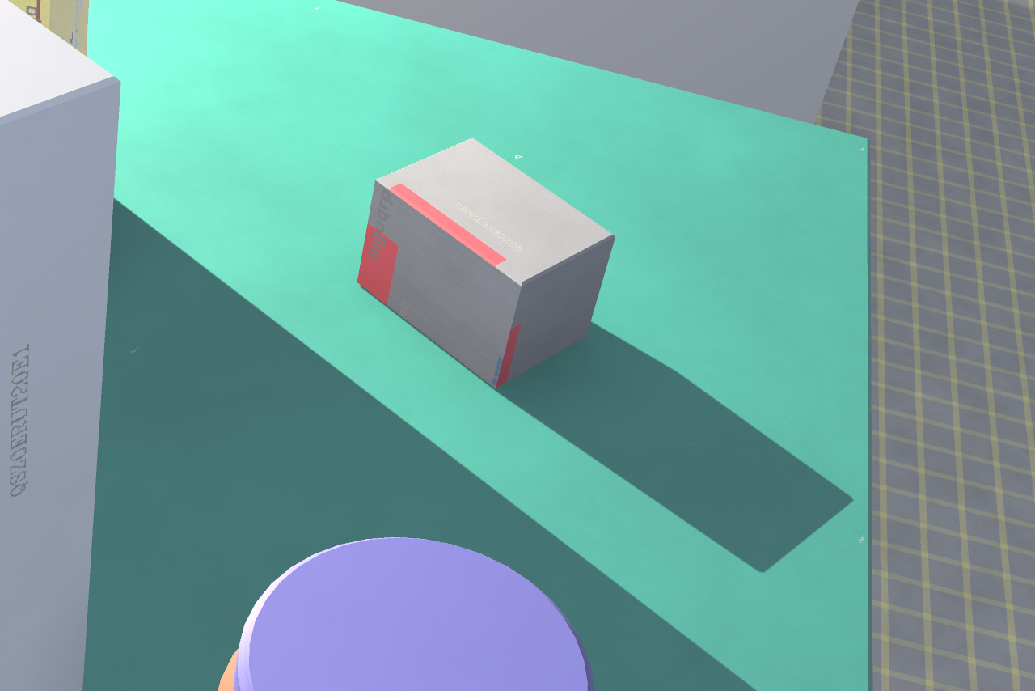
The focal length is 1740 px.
[request] Is the camera more than 1000 mm away from the box at <483, 260>? Return a boolean.
[reply] False
[request] From where this photo was taken, how far away is the surface at <13, 361>? (Unit: millimetres) Just the number.
[reply] 281
[request] Tell me how far into the scene the surface at <528, 307> sits, measured from the camera. (Unit: millimetres) Just the number.
[reply] 543
[request] Of the surface at <746, 662> and the surface at <982, 629>, which sits deeper in the scene?
[reply] surface at <982, 629>
